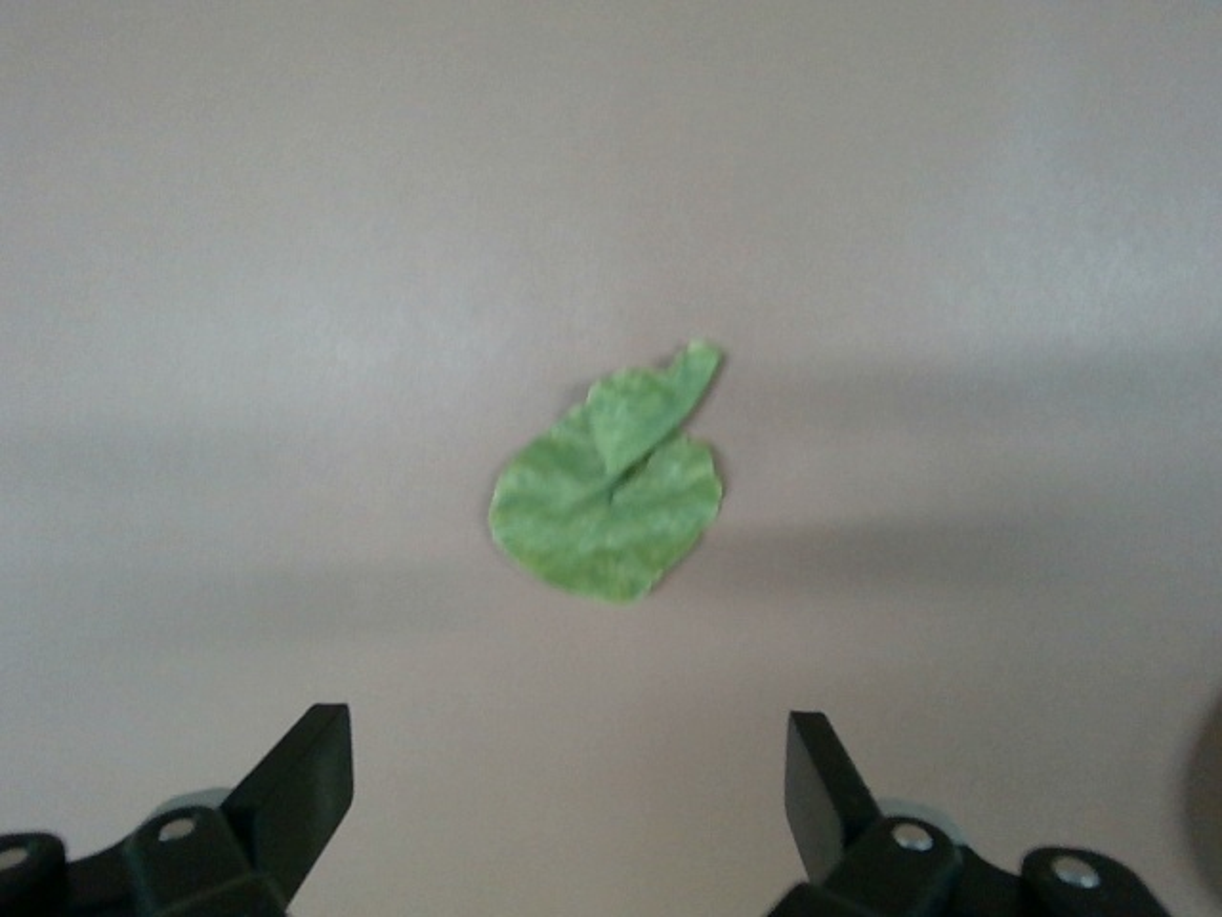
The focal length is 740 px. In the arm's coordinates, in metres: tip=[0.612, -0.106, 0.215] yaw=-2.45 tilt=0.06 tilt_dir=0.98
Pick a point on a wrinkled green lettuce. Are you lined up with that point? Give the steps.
Wrinkled green lettuce: pixel (613, 495)
Going straight down, the gripper lands at: (622, 543)
Error right in the image ≈ -0.004 m
Error up in the image ≈ 0.025 m
Image right, in the arm's axes = (cos(yaw), sin(yaw)) = (cos(-2.45), sin(-2.45)) = (-0.770, -0.638)
Image up, in the arm's axes = (-sin(yaw), cos(yaw)) = (0.638, -0.770)
Move = error right × image right + error up × image up = -0.004 × (-0.770, -0.638) + 0.025 × (0.638, -0.770) = (0.019, -0.017) m
Target = tip + move = (0.612, -0.106) + (0.019, -0.017) = (0.631, -0.123) m
Length of the move = √(0.019² + (-0.017)²) = 0.025 m
Lined up (within 0.02 m)? 0.025 ≥ 0.02, so no
